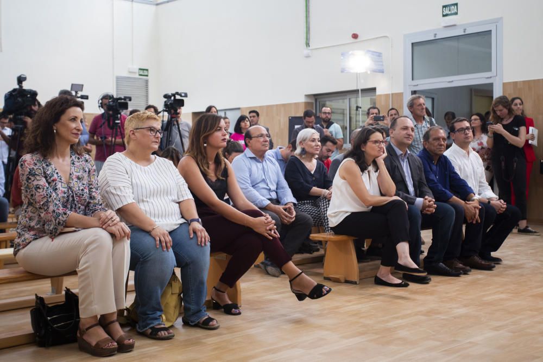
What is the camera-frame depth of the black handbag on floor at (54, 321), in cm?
263.5
